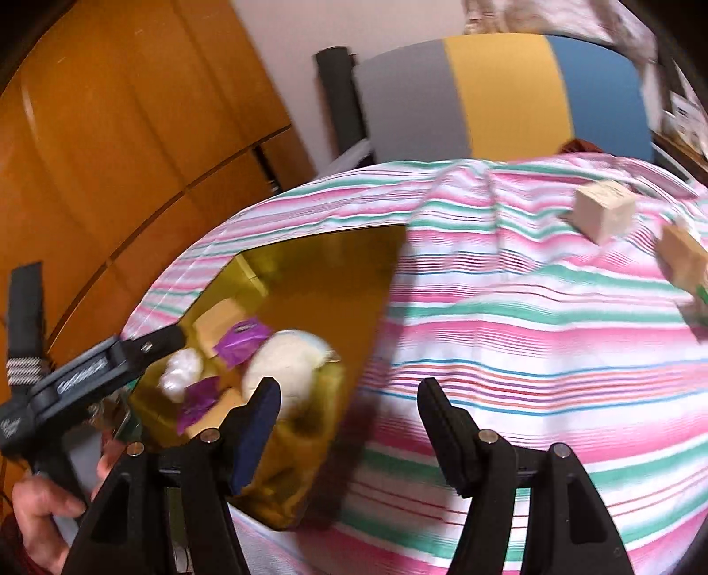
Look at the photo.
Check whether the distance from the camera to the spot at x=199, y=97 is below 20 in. no
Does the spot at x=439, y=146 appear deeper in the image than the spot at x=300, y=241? yes
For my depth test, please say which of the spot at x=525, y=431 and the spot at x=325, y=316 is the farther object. spot at x=325, y=316
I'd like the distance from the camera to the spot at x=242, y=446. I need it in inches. 2.8
